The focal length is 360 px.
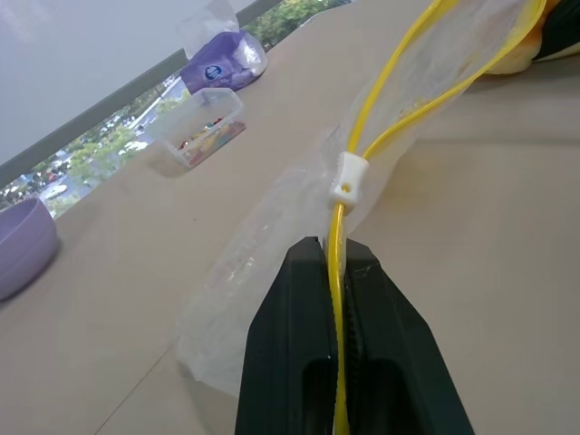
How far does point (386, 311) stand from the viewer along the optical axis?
65mm

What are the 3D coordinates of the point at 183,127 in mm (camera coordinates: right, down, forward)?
(-135, -114, 447)

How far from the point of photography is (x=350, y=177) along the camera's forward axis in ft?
0.283

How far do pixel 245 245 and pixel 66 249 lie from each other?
0.227 m

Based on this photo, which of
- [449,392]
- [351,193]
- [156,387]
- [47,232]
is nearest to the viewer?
[449,392]

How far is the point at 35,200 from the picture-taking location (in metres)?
0.332

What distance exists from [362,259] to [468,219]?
108 mm

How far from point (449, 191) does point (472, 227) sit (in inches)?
1.07

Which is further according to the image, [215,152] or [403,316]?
[215,152]

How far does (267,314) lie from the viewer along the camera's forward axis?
68 mm

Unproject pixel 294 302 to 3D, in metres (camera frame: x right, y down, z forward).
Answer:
(0.000, 0.016, 0.067)

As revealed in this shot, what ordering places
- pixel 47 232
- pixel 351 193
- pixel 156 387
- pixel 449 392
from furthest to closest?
pixel 47 232
pixel 156 387
pixel 351 193
pixel 449 392

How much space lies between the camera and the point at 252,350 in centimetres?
6.2

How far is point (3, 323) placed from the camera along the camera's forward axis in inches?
10.91

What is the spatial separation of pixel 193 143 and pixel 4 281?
0.206 meters

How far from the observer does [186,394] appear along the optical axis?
0.498ft

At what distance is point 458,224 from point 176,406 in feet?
0.481

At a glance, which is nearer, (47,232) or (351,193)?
(351,193)

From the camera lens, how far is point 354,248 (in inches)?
3.11

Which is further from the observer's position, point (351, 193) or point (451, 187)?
point (451, 187)

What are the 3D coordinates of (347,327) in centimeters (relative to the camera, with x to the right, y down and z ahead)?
(1.0, 2.0, 6.6)

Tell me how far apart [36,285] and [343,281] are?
328 millimetres

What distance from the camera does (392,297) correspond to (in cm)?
6.8
